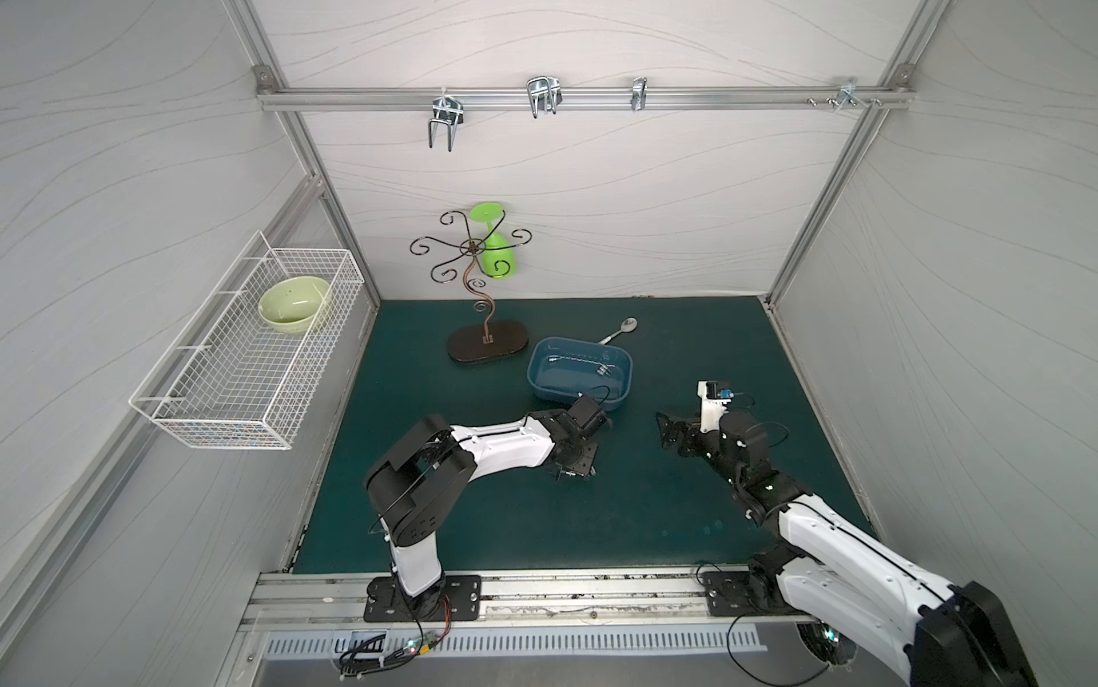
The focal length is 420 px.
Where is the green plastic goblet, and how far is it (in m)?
(498, 261), 0.846 m
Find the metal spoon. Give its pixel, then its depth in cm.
(629, 324), 116.2 cm
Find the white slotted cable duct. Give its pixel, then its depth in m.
(695, 640), 0.715 m
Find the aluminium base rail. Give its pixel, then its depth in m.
(512, 599), 0.761 m
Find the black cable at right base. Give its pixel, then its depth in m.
(739, 617), 0.680 m
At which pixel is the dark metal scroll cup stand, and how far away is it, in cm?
(472, 347), 109.3 cm
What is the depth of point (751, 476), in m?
0.641
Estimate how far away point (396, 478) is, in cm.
49.0
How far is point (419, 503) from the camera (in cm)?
46.4
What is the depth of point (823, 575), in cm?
60.9
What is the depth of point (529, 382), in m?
0.980
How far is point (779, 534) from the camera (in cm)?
59.9
